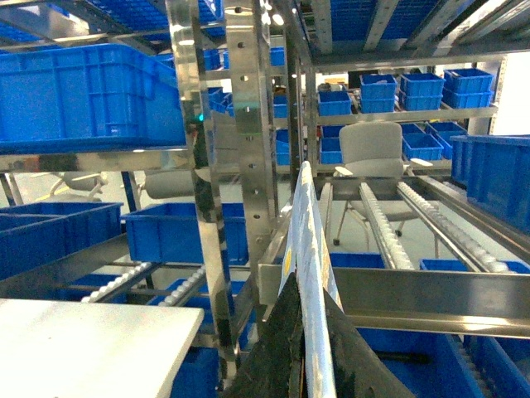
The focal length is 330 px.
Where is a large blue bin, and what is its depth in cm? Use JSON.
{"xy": [105, 97], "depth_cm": 58.4}
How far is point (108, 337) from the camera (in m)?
0.651
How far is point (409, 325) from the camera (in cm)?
53.1
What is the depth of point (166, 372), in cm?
56.0
